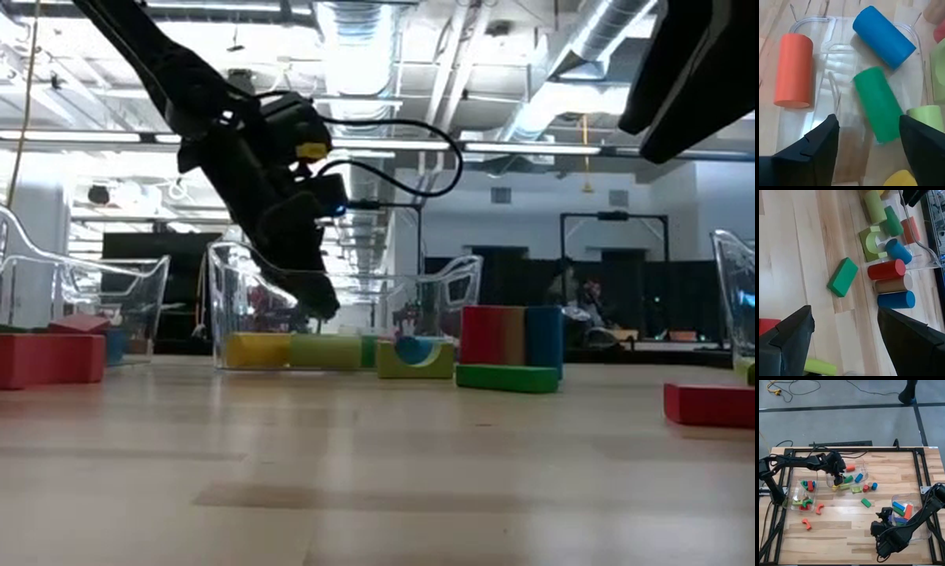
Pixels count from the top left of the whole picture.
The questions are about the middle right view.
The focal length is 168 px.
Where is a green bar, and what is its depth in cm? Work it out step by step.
Pixel: (842, 276)
Edge pixels: (834, 272), (852, 282)
Size in the image = sqrt((852 - 834)^2 + (282 - 272)^2) = 21 px
Real size: about 3.4 cm
Depth = focal length * real size / size in the image = 168 * 3.4 / 21 = 27.2 cm
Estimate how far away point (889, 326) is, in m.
0.093
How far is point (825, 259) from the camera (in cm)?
26.6
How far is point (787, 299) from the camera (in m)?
0.218
